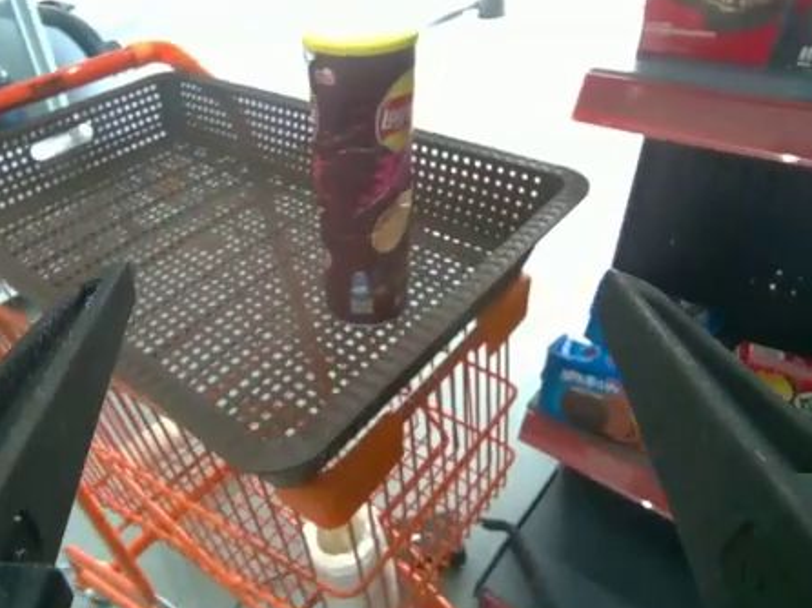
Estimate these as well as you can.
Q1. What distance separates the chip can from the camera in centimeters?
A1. 38.1cm

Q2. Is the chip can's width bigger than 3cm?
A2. Yes

